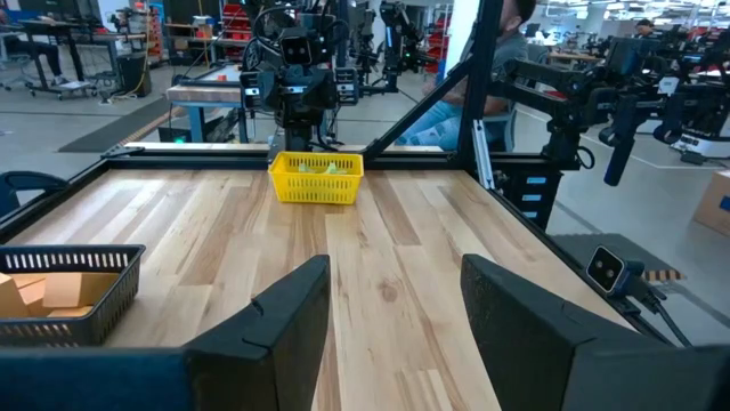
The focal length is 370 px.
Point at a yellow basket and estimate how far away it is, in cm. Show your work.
Location: (302, 187)
Opposite edges: (271, 176), (359, 179)
Size in pixels = √((359 − 271)² + (179 − 176)²) = 88 px
Real size ≈ 14.1 cm
Distance = focal length × real size ÷ size in pixels = 370 × 14.1 ÷ 88 = 59.3 cm
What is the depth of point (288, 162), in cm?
69.1
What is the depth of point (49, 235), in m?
0.49
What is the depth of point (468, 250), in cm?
51.6
